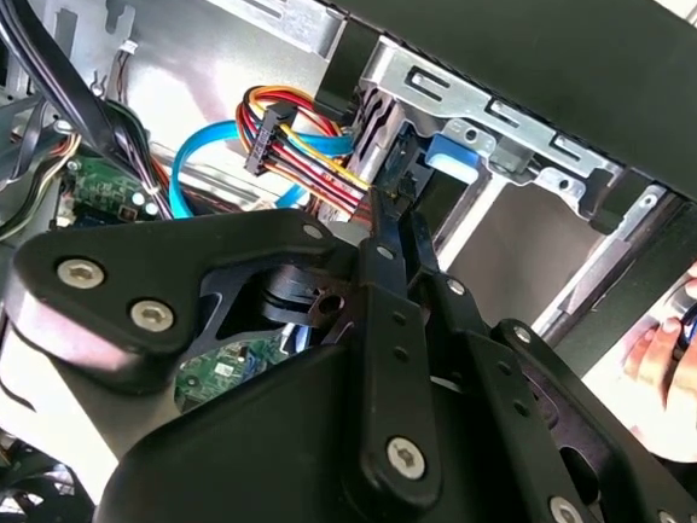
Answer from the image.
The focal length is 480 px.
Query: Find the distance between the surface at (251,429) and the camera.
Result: 67 millimeters
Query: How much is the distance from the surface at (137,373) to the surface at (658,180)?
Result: 144 millimeters
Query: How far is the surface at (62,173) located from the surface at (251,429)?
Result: 297 millimeters
